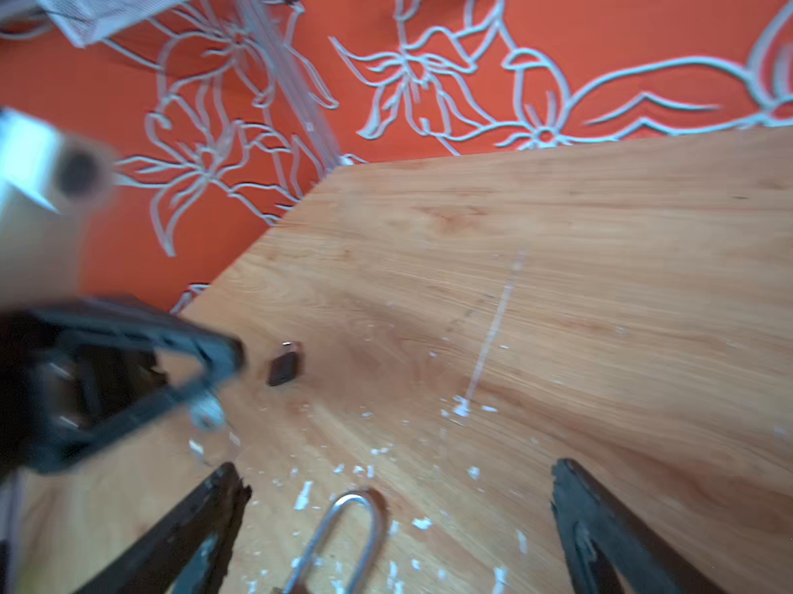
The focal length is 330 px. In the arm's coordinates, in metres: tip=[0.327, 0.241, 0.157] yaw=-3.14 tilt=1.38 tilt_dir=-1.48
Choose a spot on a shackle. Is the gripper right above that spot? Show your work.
Shackle: pixel (351, 525)
Spot straight below the gripper: (507, 591)
Error right in the image ~ -0.098 m
Error up in the image ~ 0.040 m
Image right, in the arm's axes = (cos(yaw), sin(yaw)) = (cos(-3.14), sin(-3.14)) = (-1.000, -0.002)
Image up, in the arm's axes = (-sin(yaw), cos(yaw)) = (0.002, -1.000)
Move = error right * image right + error up * image up = -0.098 * (-1.000, -0.002) + 0.040 * (0.002, -1.000) = (0.098, -0.040) m
Goal = tip + move = (0.327, 0.241) + (0.098, -0.040) = (0.425, 0.201) m
Length of the move = sqrt(0.098**2 + (-0.040)**2) = 0.106 m
Lined up (within 0.02 m)? 0.106 >= 0.02, so no
